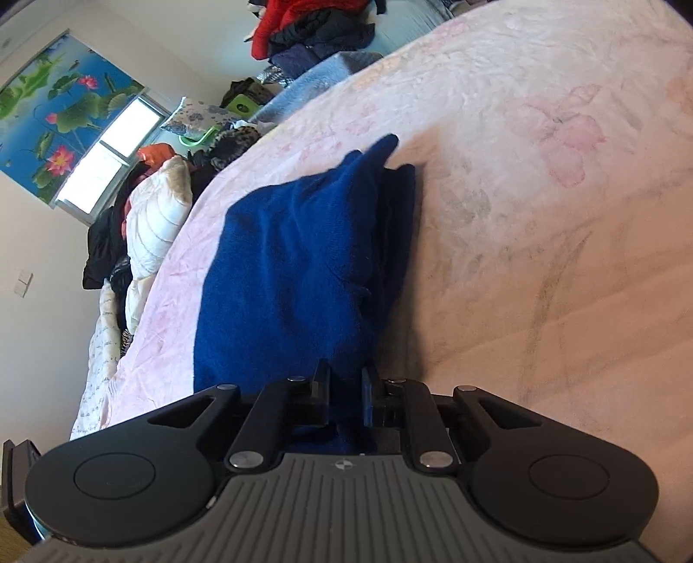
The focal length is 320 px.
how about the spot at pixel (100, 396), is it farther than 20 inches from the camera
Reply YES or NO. YES.
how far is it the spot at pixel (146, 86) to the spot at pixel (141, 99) Approximately 14.1 centimetres.
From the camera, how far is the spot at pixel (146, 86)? Approximately 183.3 centimetres.
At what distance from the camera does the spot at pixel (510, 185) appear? Approximately 16.9 centimetres.
